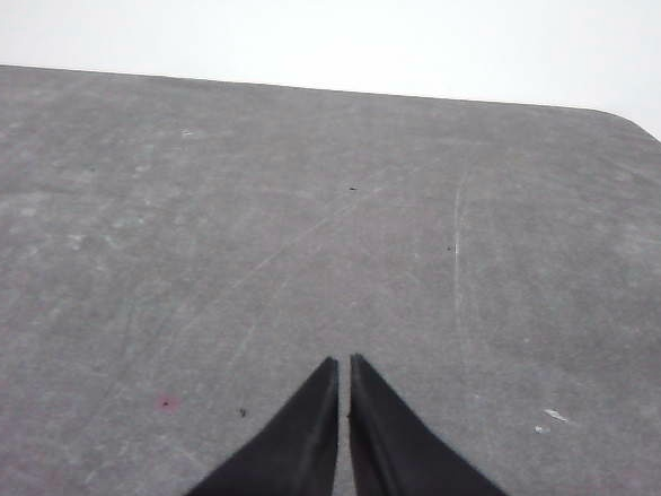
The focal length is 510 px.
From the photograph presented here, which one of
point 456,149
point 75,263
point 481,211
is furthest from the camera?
point 456,149

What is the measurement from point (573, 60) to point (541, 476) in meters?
0.59

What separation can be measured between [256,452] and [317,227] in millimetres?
321

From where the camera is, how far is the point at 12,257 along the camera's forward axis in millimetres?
341

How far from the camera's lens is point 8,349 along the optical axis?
0.27m

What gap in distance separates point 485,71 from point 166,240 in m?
0.50

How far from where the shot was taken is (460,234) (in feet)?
1.32

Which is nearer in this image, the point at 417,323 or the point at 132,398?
the point at 132,398

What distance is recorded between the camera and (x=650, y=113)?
68.7 centimetres

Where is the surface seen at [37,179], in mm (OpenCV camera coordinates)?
(-243, -57, 433)

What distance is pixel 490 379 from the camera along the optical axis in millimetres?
277

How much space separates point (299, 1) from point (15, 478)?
590 mm

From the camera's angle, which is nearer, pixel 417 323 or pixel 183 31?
pixel 417 323

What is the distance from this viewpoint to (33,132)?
51.2 centimetres

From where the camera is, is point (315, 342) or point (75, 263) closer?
point (315, 342)

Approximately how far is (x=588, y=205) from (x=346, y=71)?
36.3 centimetres

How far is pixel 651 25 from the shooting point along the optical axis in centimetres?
62.8

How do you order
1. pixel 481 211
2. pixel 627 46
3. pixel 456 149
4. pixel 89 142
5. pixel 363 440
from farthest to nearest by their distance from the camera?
pixel 627 46, pixel 456 149, pixel 89 142, pixel 481 211, pixel 363 440

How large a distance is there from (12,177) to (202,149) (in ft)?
0.53

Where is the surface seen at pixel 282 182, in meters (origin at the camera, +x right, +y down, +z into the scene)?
(-0.043, -0.059, 0.459)

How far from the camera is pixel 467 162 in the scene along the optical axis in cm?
52.5

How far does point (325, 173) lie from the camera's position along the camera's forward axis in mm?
481

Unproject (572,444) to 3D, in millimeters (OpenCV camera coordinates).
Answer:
(117, 95, 245)
